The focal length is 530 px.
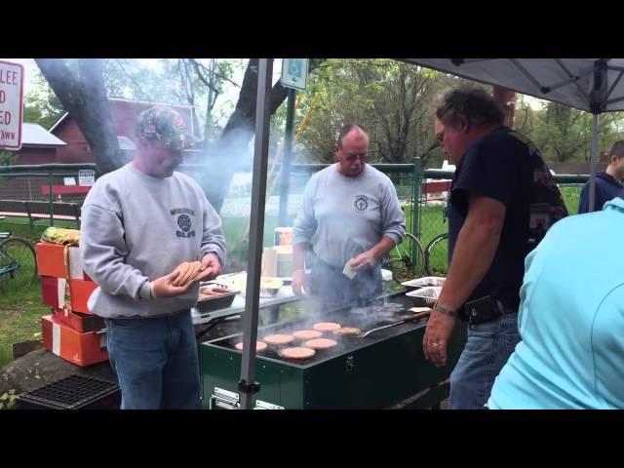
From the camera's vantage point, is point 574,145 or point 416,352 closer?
point 416,352

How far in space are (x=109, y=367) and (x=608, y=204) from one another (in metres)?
3.82

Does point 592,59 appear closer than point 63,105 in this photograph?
Yes

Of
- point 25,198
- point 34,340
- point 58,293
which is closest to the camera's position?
point 58,293

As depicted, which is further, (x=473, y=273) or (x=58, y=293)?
(x=58, y=293)

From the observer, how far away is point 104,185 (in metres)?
2.42

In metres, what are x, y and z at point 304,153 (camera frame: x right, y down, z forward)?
(-0.21, -2.29, 14.96)

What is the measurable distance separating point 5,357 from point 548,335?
541 cm

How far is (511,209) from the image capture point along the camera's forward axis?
224 cm

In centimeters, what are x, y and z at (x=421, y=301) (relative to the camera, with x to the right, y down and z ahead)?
(83, 51, 398)

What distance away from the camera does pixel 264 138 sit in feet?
7.14

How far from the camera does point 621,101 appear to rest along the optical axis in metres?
4.74

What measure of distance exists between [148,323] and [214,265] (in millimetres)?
412

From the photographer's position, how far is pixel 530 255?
4.01 feet

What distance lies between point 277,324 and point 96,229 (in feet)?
5.00

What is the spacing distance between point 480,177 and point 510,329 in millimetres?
648

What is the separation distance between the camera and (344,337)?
3.19m

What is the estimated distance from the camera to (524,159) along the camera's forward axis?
7.32ft

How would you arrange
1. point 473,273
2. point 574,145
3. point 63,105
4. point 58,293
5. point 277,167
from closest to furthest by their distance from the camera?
point 473,273 → point 58,293 → point 63,105 → point 277,167 → point 574,145

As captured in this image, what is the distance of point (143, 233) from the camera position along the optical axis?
245 cm

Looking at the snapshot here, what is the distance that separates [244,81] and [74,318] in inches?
170

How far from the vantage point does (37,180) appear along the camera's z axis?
10.9 meters

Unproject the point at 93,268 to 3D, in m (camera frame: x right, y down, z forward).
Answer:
(-0.97, 0.15, 2.34)
